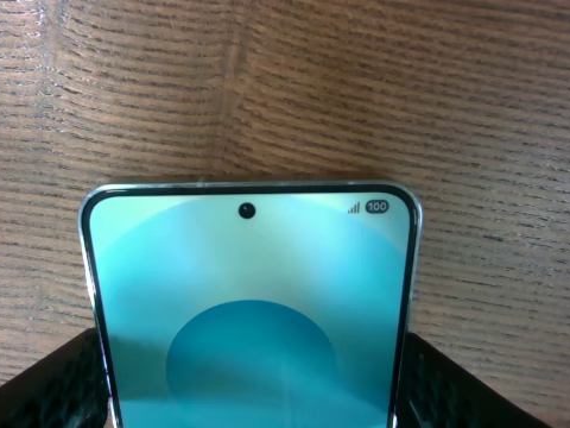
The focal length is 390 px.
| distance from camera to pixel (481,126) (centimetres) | 9 |
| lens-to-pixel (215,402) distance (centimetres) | 9 |
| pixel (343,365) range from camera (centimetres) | 9 |
